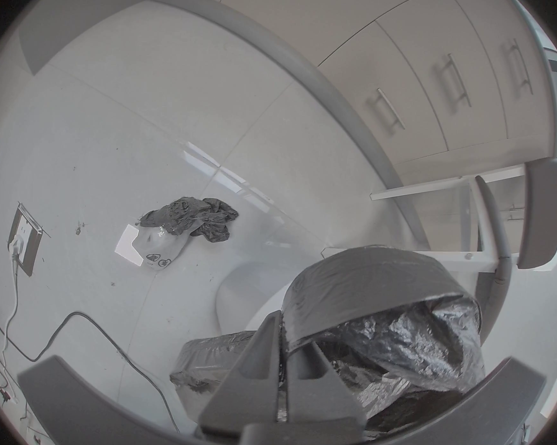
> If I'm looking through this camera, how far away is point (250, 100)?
The camera is 15.4 inches from point (250, 100).
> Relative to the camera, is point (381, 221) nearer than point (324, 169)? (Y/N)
N
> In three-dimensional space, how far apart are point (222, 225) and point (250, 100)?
It's about 14.2 inches.
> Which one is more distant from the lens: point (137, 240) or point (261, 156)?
Point (261, 156) is the more distant one.
